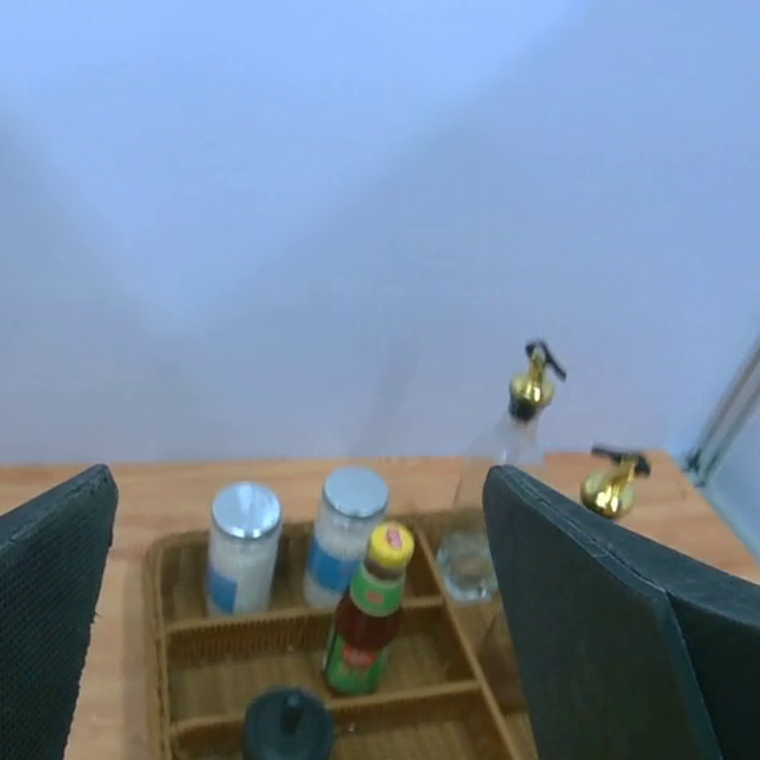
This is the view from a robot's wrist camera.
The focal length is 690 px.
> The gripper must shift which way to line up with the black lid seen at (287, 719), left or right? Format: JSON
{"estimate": "left"}
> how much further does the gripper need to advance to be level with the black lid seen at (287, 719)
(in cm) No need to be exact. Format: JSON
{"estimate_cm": 4}
